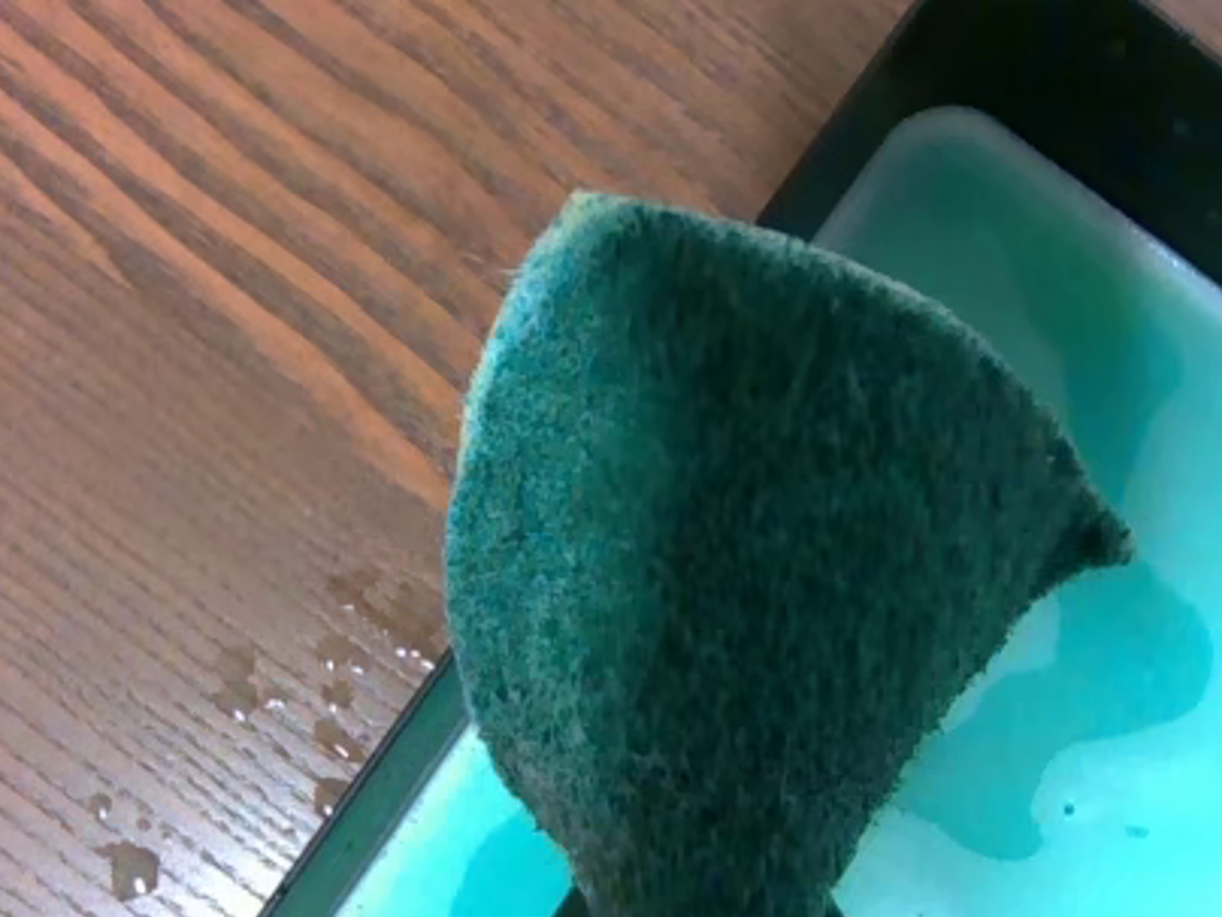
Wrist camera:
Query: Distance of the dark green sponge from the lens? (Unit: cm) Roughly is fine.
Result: 7
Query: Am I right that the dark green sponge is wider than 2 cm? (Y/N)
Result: Y
